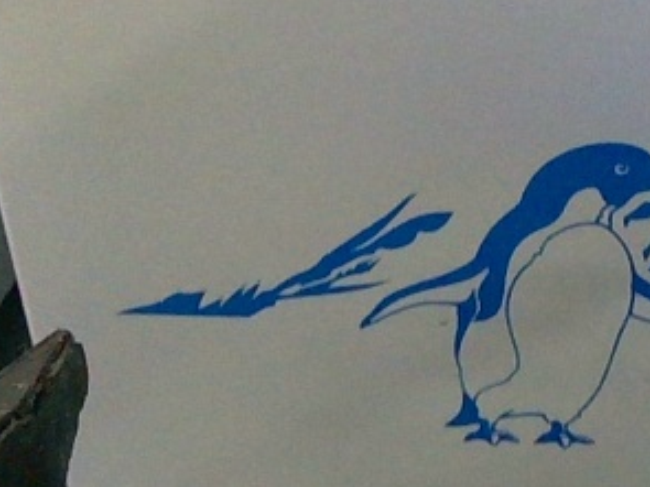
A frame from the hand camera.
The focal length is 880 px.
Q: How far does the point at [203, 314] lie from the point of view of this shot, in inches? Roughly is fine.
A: 12
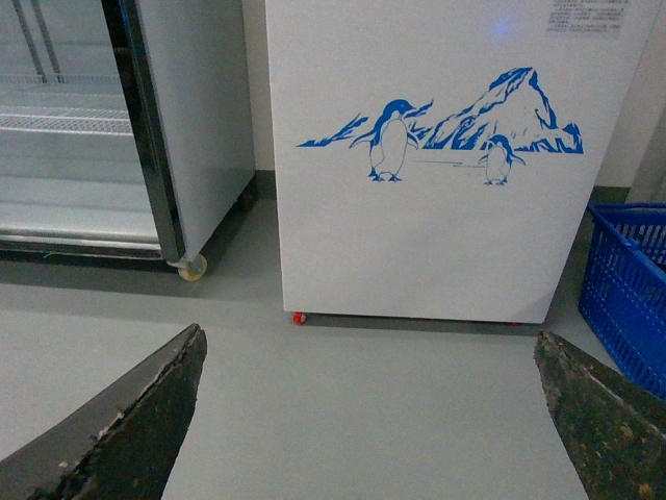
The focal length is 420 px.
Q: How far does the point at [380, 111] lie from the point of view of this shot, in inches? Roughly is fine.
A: 23
